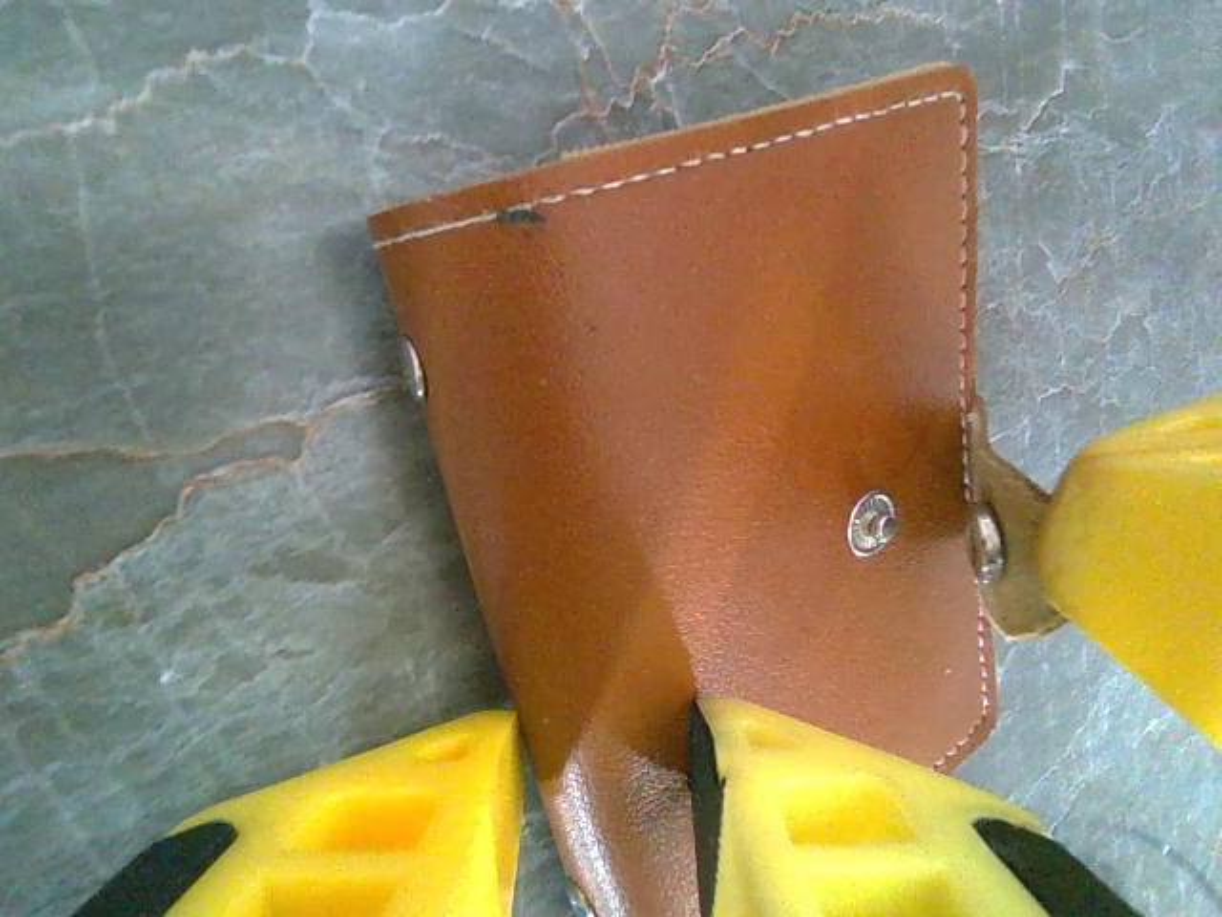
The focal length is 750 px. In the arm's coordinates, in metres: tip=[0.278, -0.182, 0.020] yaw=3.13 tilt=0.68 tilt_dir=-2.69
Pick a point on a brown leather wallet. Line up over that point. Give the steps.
Brown leather wallet: pixel (707, 440)
Spot straight below the gripper: (611, 738)
Error right in the image ≈ 0.008 m
Error up in the image ≈ 0.038 m
Image right, in the arm's axes = (cos(yaw), sin(yaw)) = (cos(3.13), sin(3.13)) = (-1.000, 0.012)
Image up, in the arm's axes = (-sin(yaw), cos(yaw)) = (-0.012, -1.000)
Move = error right × image right + error up × image up = 0.008 × (-1.000, 0.012) + 0.038 × (-0.012, -1.000) = (-0.008, -0.038) m
New position = tip + move = (0.278, -0.182) + (-0.008, -0.038) = (0.270, -0.220) m
Distance to move = √((-0.008)² + (-0.038)²) = 0.039 m
Lined up already (within 0.02 m)? 0.039 ≥ 0.02, so no
